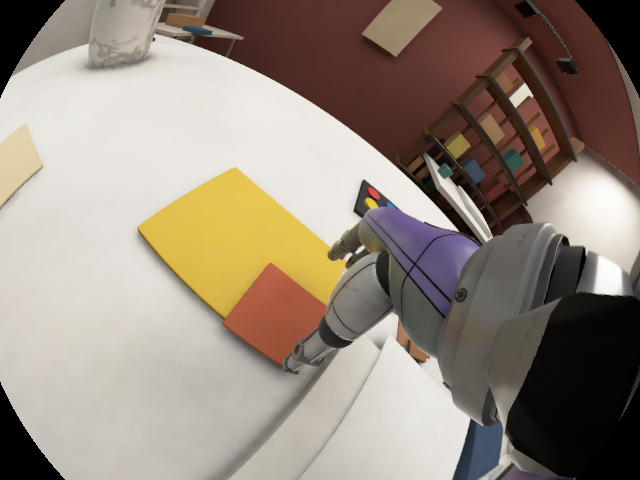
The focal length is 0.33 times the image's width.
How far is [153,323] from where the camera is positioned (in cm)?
14.1

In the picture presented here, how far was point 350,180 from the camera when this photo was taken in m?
0.474

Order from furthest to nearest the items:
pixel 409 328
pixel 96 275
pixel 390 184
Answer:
pixel 390 184 → pixel 96 275 → pixel 409 328

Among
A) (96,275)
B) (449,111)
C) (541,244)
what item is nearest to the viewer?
(541,244)

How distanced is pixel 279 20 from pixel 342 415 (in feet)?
10.527

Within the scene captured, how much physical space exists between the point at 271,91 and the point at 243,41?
2612 mm

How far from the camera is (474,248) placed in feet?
0.199

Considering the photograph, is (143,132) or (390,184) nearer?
(143,132)

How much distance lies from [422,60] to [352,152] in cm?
221.2

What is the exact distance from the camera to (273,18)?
59.59 inches

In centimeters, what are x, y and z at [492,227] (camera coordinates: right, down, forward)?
(206.9, -15.0, 193.6)

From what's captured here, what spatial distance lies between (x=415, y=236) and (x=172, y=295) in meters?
0.209

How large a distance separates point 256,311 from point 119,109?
1.475 feet

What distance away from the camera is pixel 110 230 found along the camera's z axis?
14.9cm

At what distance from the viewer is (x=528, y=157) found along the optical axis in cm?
166.7

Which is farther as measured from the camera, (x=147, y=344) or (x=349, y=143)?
(x=349, y=143)

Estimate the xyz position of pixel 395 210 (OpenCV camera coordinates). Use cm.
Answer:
(4.5, -1.7, 11.9)

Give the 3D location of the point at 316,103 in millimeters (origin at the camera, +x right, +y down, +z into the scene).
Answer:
(-44, -1700, 2250)

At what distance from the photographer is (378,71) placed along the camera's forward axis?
178.3 centimetres

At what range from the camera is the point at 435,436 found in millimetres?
192

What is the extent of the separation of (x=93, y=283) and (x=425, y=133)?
2023mm

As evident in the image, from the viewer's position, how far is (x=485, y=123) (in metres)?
1.211

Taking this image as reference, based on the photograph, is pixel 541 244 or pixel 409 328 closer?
pixel 541 244
